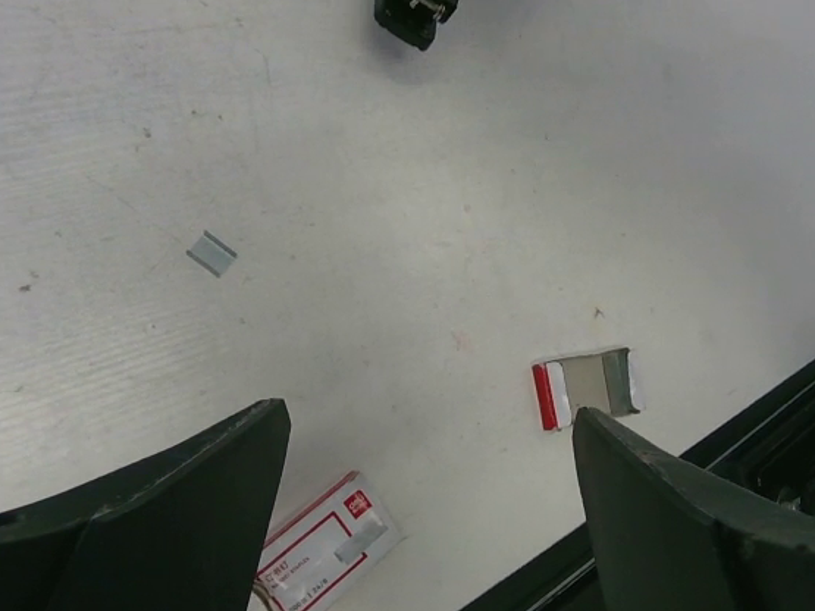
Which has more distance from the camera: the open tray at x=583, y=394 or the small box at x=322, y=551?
Between the small box at x=322, y=551 and the open tray at x=583, y=394, the object deeper in the scene is the open tray.
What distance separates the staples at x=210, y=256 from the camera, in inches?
The staples at x=210, y=256 has a depth from the camera of 10.3 in.
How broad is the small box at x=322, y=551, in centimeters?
To fit around the small box at x=322, y=551, the fingers should spread 4.1 cm.
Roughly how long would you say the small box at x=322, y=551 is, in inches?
The longest measurement of the small box at x=322, y=551 is around 2.5 in.
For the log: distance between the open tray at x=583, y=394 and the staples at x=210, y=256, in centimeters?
distance from the open tray at x=583, y=394 to the staples at x=210, y=256 is roughly 21.5 cm
